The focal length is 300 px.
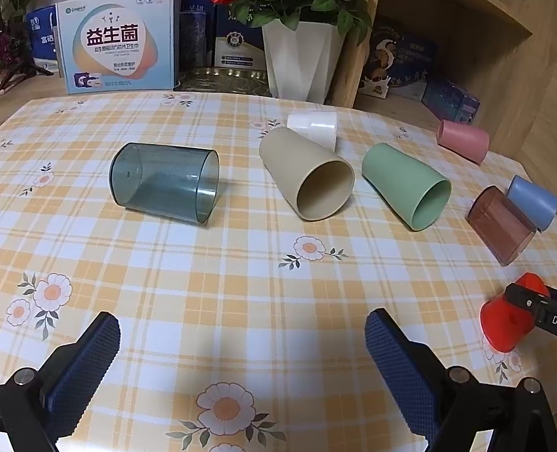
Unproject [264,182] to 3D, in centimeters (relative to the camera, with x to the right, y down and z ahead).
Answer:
(-1.6, -5.1, 35.3)

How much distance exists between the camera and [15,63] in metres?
0.563

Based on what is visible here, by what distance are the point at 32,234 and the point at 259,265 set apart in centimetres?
23.6

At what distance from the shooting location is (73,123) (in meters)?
0.397

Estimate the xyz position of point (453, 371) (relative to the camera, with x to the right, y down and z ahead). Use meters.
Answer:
(0.052, 0.042, 0.071)

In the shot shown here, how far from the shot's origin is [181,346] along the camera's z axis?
20.1 cm

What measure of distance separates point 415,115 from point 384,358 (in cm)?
79.6

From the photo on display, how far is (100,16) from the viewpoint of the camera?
43.4 centimetres

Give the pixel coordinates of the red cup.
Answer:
(507, 322)

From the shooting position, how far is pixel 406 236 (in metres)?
0.329

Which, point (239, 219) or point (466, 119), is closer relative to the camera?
point (239, 219)

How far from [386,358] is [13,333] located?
0.264 meters

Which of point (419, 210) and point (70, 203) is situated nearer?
point (70, 203)

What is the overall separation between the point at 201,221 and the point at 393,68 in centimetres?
77.1

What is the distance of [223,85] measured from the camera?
0.633 metres

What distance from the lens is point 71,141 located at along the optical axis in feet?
1.175

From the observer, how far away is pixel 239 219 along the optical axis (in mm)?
303

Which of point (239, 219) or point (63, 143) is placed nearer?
point (239, 219)
